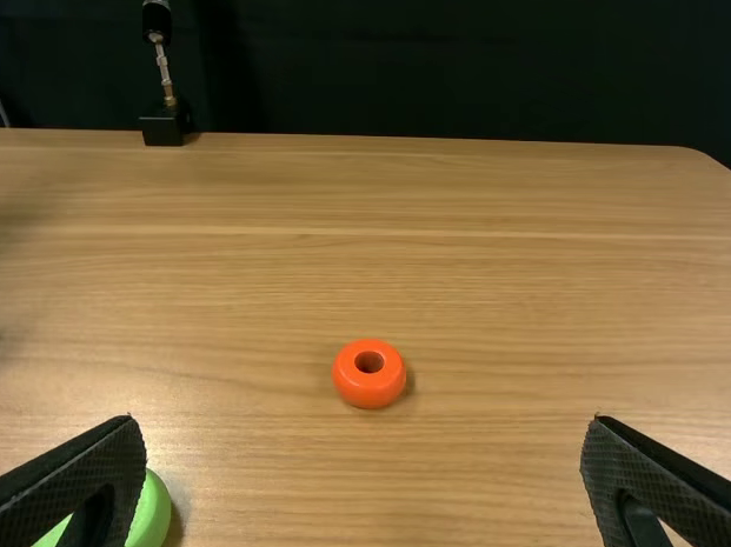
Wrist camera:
**Question:** How far back from the lens is the surface at column 265, row 364? A rough figure will do. Write numbers in words.
**Answer:** two hundred ninety millimetres

**Question:** How far from the camera would you say the surface at column 78, row 302 is? A rough figure will do. Write numbers in words.
**Answer:** three hundred twenty-seven millimetres

**Question:** Say which is more distant from the camera: the surface at column 573, row 349 or the surface at column 482, row 239.
**Answer:** the surface at column 482, row 239

**Question:** distance camera the surface at column 524, row 44
A rough figure will do. Write numbers in words.
**Answer:** six hundred thirty-six millimetres

**Question:** Along the viewing direction, how far away is the surface at column 502, row 205? A rough figure will do. Write numbers in words.
**Answer:** four hundred sixty-seven millimetres

**Question:** How far away from the viewer does the surface at column 171, row 169 sit? A rough figure will do. Write numbers in words.
**Answer:** five hundred four millimetres

**Question:** What's the 3D distance the surface at column 524, row 44 to the surface at column 502, row 205? A rough figure will do. Write numbers in words.
**Answer:** three hundred fourteen millimetres

**Question:** How far from the surface at column 78, row 302 is the surface at column 573, row 349? A rough figure will do. Write numbers in words.
**Answer:** three hundred fifty-two millimetres

